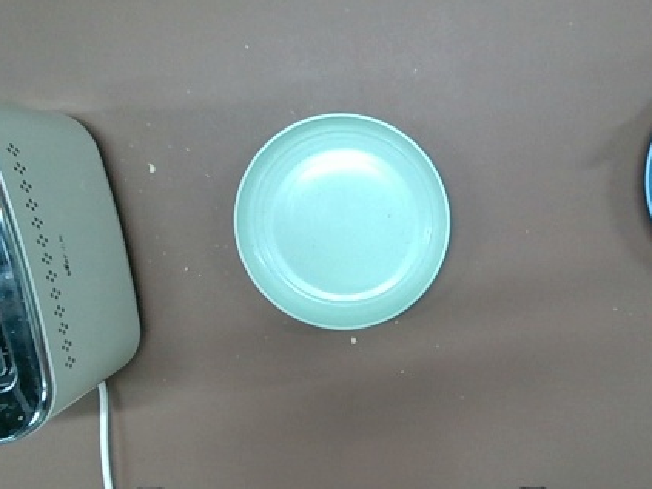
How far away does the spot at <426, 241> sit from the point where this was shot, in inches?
roughly 21.7 inches
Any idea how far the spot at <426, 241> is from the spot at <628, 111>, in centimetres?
roughly 22.3 centimetres
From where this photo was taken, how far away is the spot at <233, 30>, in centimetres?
roughly 56.1 centimetres
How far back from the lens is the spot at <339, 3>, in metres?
roughly 0.549 metres
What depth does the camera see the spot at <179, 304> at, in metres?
roughly 0.599 metres
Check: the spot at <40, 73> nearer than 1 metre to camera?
yes
